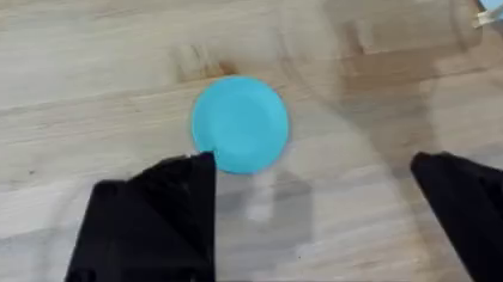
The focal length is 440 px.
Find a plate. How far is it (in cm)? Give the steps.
Location: (238, 122)
Edges: (192, 125), (288, 125)
Size in the image = 288 - 192 = 96 px
Actual size: about 11.3 cm
Distance = focal length * actual size / size in the image = 440 * 11.3 / 96 = 51.8 cm
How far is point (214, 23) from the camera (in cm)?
53.1
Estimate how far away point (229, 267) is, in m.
0.493
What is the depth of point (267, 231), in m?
0.504
